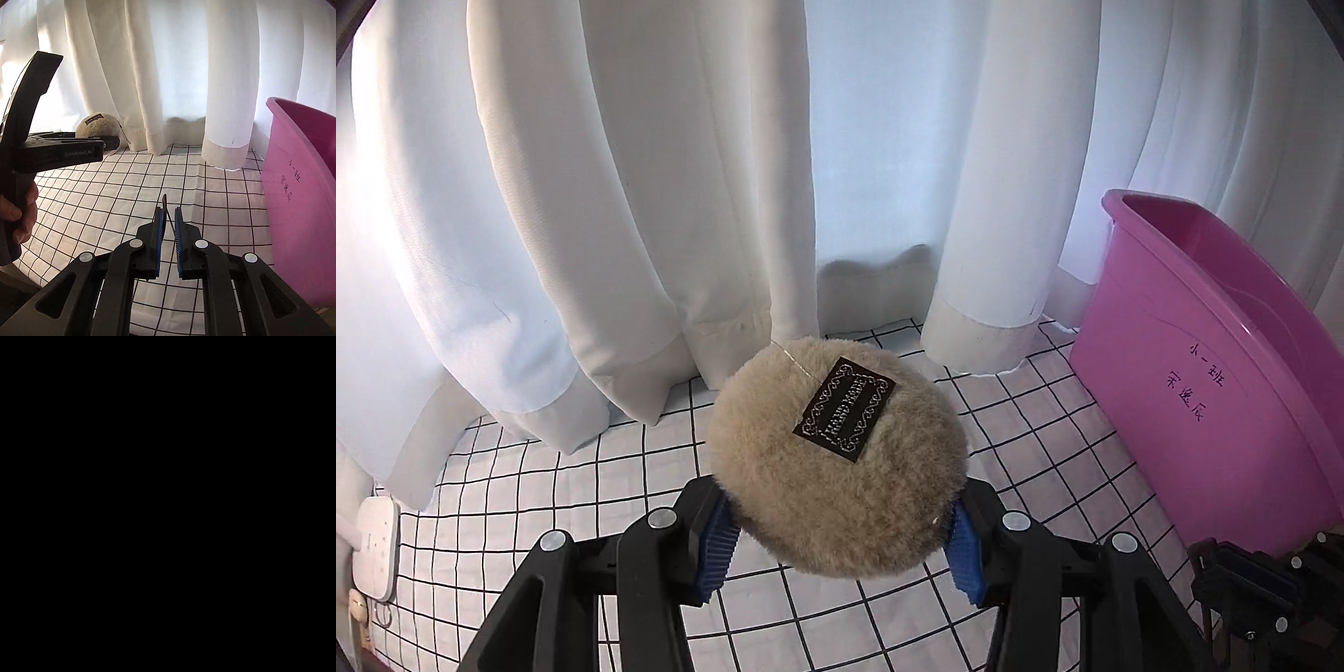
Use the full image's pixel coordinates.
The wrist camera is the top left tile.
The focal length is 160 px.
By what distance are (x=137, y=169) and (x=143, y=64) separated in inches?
9.96

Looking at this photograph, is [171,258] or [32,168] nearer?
[32,168]

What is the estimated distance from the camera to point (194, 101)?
0.369 m

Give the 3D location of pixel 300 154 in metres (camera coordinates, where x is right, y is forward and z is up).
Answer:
(0.157, 0.140, 0.018)

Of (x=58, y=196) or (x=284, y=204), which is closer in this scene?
(x=284, y=204)

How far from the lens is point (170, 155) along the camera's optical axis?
1.411 ft

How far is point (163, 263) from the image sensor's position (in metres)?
0.224

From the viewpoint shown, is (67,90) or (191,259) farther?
(67,90)

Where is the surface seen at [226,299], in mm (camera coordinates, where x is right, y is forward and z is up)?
(21, 39, -46)

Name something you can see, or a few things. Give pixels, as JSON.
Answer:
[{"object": "pink tub", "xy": [322, 207]}]

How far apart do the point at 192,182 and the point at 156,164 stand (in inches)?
4.31

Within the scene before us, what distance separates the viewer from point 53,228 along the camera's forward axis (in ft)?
0.927

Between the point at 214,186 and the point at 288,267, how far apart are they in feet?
0.751

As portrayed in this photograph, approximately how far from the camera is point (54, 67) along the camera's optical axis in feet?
0.286

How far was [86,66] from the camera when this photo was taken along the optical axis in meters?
0.278

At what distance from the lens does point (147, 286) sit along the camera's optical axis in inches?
7.74

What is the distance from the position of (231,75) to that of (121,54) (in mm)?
238

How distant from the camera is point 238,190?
0.322 meters
